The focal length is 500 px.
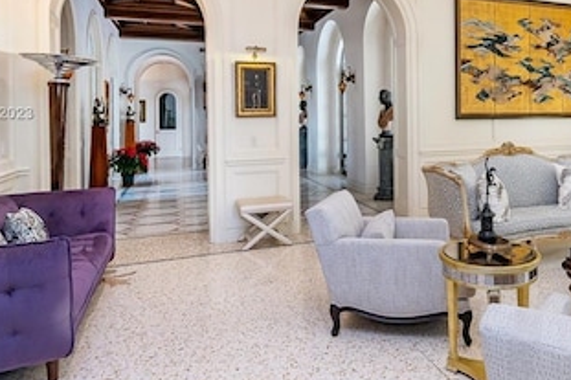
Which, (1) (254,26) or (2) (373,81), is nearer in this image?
(1) (254,26)

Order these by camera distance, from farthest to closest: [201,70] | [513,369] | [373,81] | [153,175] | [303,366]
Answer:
[201,70], [153,175], [373,81], [303,366], [513,369]

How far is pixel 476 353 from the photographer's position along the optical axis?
2874 millimetres

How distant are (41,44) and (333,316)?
3.89 m

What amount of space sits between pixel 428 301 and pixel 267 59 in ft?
11.3

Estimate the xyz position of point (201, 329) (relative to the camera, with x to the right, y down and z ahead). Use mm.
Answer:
(-493, 863, 3560)

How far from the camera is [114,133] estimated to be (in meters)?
12.9

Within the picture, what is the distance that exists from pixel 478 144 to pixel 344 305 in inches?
155

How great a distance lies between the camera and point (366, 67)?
853cm

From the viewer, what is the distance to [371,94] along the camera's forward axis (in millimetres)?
8651

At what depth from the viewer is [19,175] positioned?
5220 millimetres

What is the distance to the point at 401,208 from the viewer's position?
6.28 m

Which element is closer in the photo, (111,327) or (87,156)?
(111,327)

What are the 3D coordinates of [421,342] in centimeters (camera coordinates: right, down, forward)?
(84, 90, 307)

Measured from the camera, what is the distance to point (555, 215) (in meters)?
4.19

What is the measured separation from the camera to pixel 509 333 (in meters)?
1.33

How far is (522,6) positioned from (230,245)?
15.8 ft

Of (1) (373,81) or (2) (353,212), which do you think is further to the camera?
(1) (373,81)

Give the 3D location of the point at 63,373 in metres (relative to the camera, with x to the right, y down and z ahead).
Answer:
(-1.13, 0.94, 3.16)

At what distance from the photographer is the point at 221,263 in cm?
500

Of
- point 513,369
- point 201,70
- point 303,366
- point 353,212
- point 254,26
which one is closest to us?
point 513,369

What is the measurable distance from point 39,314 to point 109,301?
135cm

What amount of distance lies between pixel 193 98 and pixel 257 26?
11.0 metres
